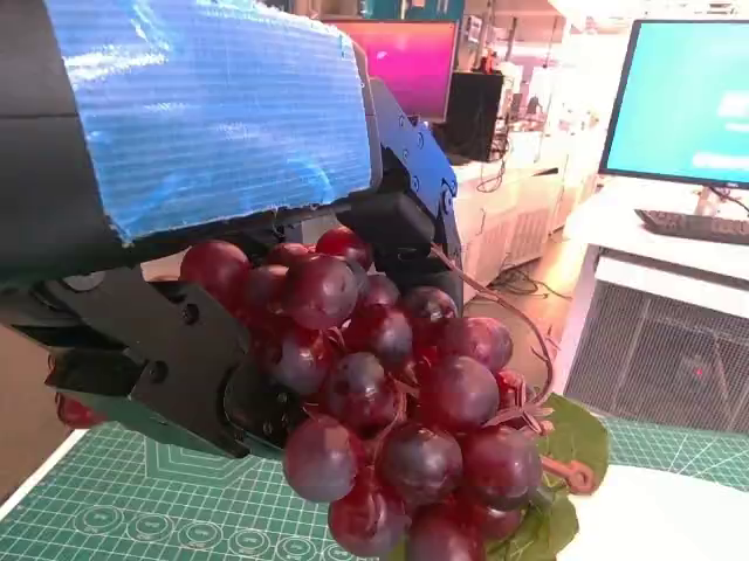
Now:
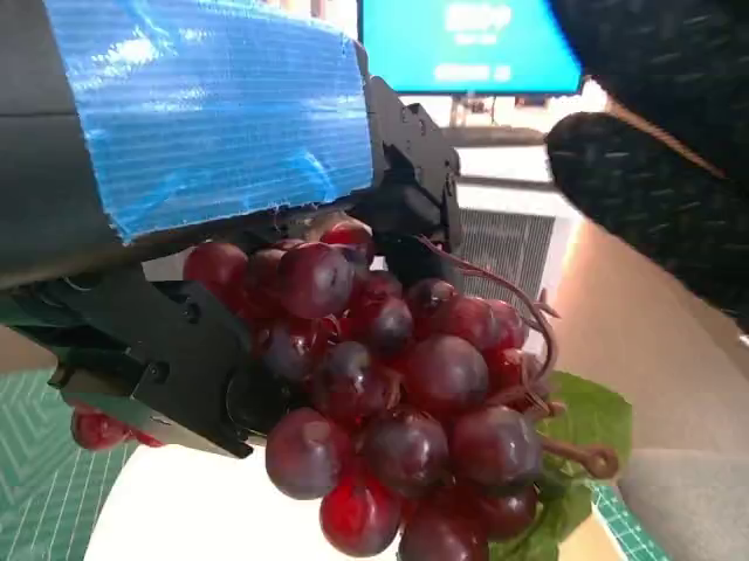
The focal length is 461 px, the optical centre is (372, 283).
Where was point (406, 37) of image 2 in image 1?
[666, 121]
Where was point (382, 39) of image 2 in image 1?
[638, 120]
